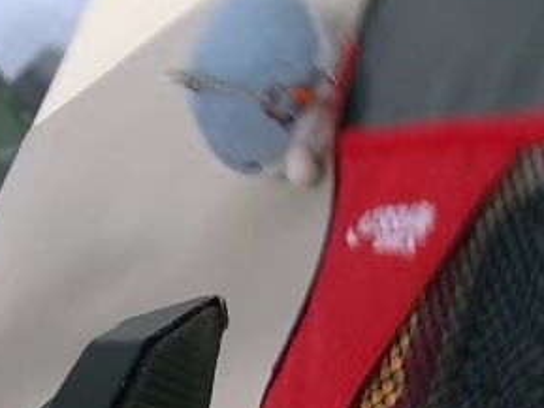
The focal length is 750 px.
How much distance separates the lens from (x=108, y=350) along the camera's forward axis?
8.1cm

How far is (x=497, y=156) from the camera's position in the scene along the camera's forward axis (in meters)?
0.196

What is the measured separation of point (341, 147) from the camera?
0.271 metres

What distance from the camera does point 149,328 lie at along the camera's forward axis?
0.287 feet

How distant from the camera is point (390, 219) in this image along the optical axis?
8.91 inches

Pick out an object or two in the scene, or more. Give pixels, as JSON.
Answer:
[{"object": "table tennis paddle", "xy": [405, 376]}]

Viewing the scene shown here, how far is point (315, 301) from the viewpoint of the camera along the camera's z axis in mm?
241

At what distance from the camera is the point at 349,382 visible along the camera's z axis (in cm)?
20.6

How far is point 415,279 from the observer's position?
0.204 metres
